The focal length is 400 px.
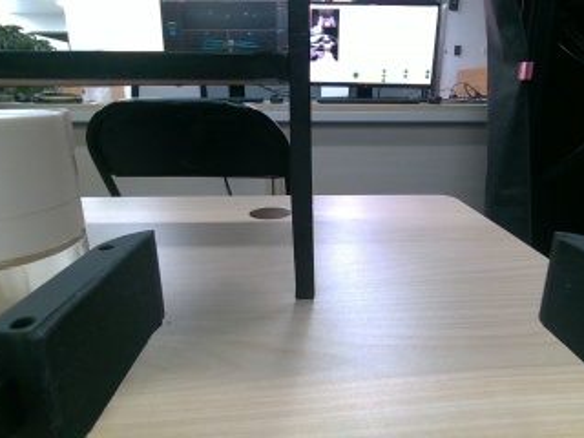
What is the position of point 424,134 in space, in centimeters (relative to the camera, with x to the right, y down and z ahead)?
(49.5, -31.7, 145.5)

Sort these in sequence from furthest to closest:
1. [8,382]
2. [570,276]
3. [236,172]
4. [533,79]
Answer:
[533,79] → [236,172] → [570,276] → [8,382]

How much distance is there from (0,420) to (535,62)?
4.724 ft

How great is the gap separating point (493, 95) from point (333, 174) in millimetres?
608

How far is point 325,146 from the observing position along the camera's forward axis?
148.5 cm

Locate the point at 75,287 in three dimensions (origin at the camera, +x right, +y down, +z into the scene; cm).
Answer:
(-3.8, 1.2, 7.2)

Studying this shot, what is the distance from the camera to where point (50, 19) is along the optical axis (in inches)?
153.11

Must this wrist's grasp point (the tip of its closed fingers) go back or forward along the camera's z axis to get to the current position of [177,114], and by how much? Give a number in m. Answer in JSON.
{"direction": "forward", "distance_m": 0.653}

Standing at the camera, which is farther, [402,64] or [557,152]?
[402,64]

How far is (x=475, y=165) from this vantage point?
4.830ft

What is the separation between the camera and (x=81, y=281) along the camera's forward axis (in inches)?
2.91

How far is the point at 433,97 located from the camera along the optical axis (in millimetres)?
1659

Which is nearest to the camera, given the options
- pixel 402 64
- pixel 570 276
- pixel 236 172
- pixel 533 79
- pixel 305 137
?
pixel 570 276

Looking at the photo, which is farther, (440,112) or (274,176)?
(440,112)

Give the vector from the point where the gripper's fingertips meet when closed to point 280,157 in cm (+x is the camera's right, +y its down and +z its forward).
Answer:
(-3.9, -13.8, 74.6)

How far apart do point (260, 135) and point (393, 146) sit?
31.30 inches

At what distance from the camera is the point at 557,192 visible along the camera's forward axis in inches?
46.96

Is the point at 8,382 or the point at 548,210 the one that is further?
the point at 548,210

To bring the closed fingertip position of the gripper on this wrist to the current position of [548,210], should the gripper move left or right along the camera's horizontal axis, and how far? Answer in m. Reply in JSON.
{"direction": "right", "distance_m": 0.803}

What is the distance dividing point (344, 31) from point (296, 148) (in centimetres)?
176.9

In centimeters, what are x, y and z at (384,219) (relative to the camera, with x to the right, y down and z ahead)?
(11.4, 0.1, 48.5)

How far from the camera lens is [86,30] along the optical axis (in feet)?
12.060

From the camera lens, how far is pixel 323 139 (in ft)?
4.857

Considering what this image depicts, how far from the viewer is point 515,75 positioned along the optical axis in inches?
47.01

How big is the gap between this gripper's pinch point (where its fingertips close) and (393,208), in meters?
0.432

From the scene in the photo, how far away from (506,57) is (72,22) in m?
3.876

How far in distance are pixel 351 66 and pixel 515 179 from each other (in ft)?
3.013
